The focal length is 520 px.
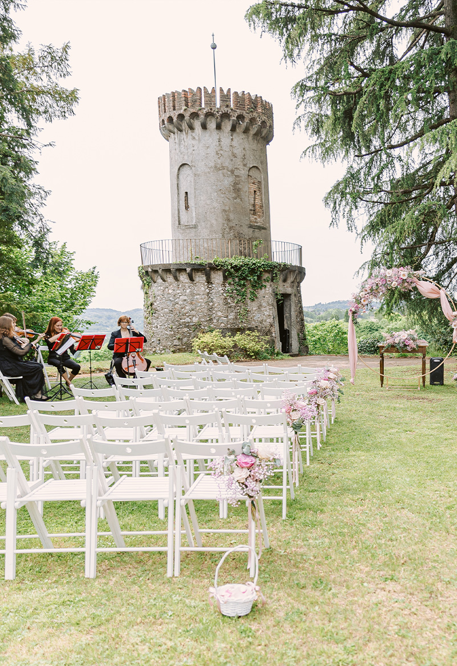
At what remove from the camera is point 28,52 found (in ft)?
46.4

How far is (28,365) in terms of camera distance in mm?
9404

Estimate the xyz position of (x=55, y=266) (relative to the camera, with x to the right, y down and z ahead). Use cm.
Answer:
(-404, -154, 1222)

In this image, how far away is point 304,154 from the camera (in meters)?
14.5

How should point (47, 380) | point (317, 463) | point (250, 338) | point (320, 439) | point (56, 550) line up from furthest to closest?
point (250, 338) → point (47, 380) → point (320, 439) → point (317, 463) → point (56, 550)

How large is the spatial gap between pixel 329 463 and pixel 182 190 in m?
19.8

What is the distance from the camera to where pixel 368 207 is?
14385mm

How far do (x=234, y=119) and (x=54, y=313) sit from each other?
1136 cm

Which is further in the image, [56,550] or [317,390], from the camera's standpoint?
[317,390]

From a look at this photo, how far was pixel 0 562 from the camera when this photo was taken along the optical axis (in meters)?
3.52

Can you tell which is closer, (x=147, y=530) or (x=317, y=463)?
(x=147, y=530)

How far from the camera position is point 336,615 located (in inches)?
105

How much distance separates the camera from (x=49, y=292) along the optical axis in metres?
20.9

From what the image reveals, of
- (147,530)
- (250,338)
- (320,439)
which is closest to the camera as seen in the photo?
(147,530)

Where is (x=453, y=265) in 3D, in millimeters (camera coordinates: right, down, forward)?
(6280, -1873, 14581)

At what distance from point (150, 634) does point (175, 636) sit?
0.12 meters

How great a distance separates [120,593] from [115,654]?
60 cm

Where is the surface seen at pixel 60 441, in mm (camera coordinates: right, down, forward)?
(-2223, 1432, 6913)

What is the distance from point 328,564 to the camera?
3274 mm

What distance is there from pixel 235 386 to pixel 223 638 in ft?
13.8

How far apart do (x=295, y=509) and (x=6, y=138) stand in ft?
37.5

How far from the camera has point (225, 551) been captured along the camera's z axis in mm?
3561

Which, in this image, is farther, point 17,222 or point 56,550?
point 17,222
